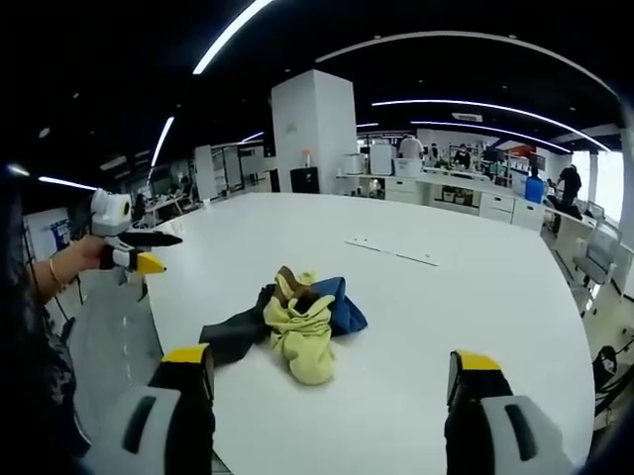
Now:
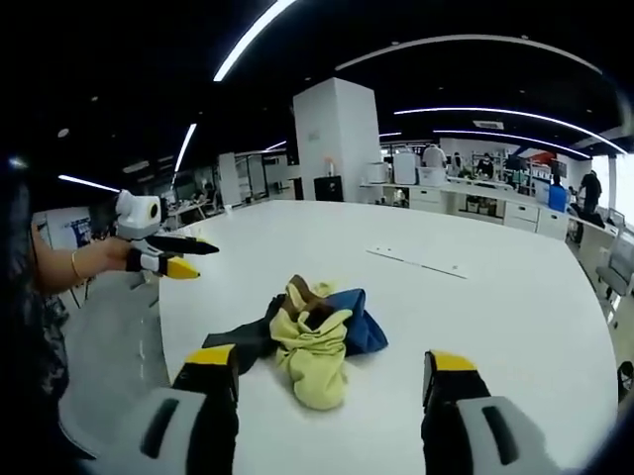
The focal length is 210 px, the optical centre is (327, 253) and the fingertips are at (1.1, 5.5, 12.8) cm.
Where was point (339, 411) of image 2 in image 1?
[329, 384]
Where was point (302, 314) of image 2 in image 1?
[291, 300]
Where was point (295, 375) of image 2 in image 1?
[289, 355]
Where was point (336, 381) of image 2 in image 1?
[325, 358]
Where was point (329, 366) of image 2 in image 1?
[317, 346]
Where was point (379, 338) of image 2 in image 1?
[360, 320]
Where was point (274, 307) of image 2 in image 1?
[265, 296]
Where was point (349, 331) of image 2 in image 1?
[333, 313]
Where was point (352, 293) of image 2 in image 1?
[333, 280]
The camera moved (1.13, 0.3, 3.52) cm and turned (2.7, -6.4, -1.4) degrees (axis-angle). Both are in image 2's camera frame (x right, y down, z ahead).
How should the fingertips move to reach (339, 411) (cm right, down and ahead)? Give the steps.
In image 1: (329, 384)
Lens distortion: too large to triangulate
Estimated depth ≈ 19.0 cm
Right of the camera ≈ 1.4 cm
Down from the camera ≈ 18.1 cm
Offset = (right, down, depth) − fingertips = (1.4, 18.1, 19.0) − (1.1, 5.5, 12.8) = (0.3, 12.6, 6.2) cm
Between the fingers? no
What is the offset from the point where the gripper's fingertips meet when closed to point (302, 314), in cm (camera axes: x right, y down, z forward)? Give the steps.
In image 1: (291, 300)
Lens distortion: small
Without the rotation = (291, 300) rotated by (-2.7, 6.4, 1.4) degrees = (313, 309)
Disparity in x = 313 − 302 = 11 px
Pixels from centre = 313 − 327 = -14 px
Depth = (focal length × move right − pixels from centre × move ahead) / disparity = (210 × 1.13 − (-14) × 3.52) / 11 = (237.3 − (-49.28)) / 11 = 286.58 / 11 = 26.1 cm
Right of the camera ≈ -3.2 cm
Down from the camera ≈ 7.8 cm
Offset = (right, down, depth) − fingertips = (-3.2, 7.8, 26.1) − (1.1, 5.5, 12.8) = (-4.3, 2.3, 13.3) cm
Between the fingers? no
